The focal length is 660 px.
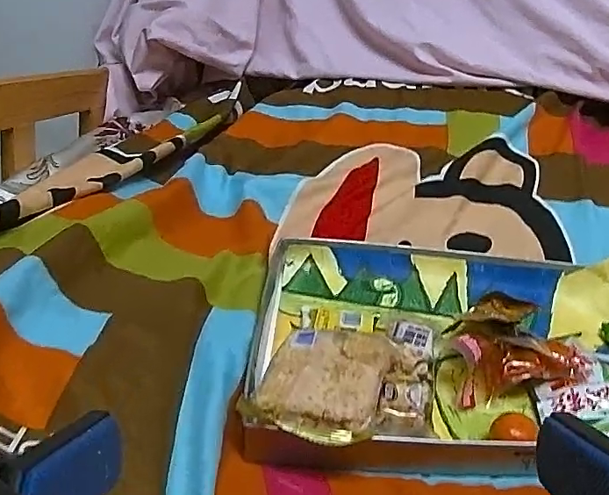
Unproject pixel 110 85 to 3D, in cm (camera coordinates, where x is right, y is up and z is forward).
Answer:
(-28.2, 23.4, 89.3)

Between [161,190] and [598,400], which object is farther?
[161,190]

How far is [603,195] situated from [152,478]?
22.56 inches

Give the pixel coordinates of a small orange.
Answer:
(515, 426)

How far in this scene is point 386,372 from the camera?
42.6 cm

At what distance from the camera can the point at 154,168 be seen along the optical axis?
710 millimetres

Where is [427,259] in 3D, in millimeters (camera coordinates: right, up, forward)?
(117, -11, 610)

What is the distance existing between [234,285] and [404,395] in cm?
18.0

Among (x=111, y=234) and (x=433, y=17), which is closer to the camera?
(x=111, y=234)

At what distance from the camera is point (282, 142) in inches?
29.79

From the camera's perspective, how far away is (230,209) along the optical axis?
2.150ft

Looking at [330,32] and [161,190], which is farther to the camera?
[330,32]

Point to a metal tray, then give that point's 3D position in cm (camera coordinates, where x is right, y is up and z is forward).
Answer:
(414, 450), at (6.8, -12.7, 38.9)

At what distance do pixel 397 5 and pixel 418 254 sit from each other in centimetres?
43.7

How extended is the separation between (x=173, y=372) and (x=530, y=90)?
23.87 inches

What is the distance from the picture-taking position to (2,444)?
293mm

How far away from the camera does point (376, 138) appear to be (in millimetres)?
740

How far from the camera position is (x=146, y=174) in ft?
2.29

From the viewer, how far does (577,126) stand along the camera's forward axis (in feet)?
2.42
